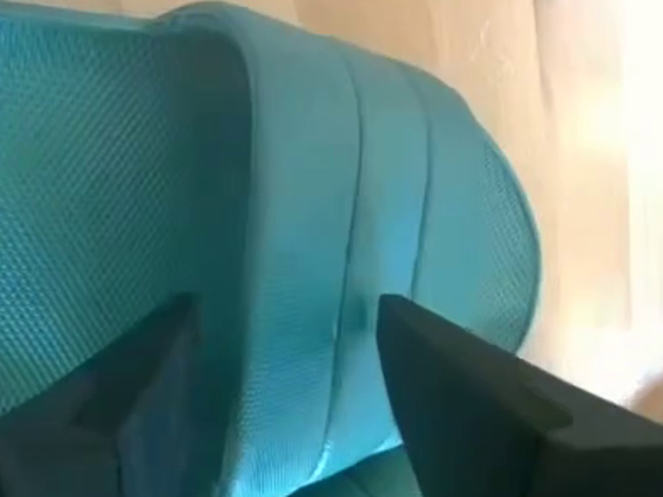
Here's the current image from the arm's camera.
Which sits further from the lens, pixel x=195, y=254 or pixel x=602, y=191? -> Pixel x=602, y=191.
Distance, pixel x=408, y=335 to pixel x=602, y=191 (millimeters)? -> 195 mm.
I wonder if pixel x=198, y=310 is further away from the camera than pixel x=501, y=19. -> Nope.
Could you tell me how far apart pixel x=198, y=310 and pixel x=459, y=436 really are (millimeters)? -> 46 mm.
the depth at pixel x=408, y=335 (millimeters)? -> 100 mm.
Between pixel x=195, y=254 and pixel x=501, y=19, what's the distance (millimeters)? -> 156 mm.
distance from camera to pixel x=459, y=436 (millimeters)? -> 85 mm.
